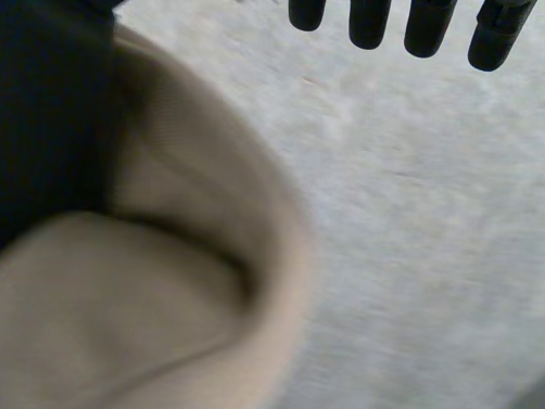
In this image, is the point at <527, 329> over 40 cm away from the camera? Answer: Yes
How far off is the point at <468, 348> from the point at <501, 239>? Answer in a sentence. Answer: I'd say 22.7 cm.
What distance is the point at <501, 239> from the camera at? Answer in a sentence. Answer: Its depth is about 70.4 cm.
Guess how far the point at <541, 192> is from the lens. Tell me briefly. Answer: Depth: 69.2 cm.
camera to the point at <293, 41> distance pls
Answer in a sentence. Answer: The depth is 49.2 cm.
